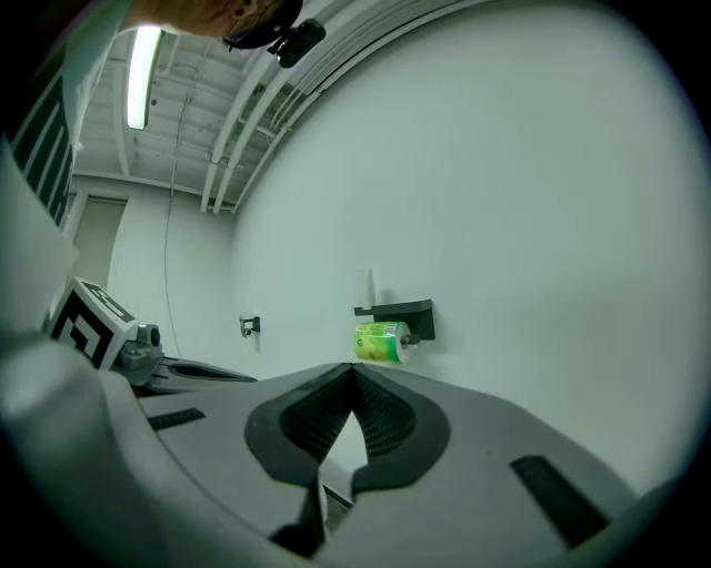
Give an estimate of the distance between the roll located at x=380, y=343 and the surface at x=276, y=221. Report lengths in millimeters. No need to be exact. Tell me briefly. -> Just about 1006 mm.
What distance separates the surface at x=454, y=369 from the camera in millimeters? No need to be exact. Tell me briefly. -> 313 mm or so.
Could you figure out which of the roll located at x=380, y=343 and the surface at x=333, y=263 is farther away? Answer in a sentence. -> The surface at x=333, y=263 is the more distant one.
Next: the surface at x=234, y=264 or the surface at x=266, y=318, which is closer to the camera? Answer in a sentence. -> The closer one is the surface at x=266, y=318.
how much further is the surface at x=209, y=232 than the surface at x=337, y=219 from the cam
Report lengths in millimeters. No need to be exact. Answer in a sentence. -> I'd say 1175 mm.
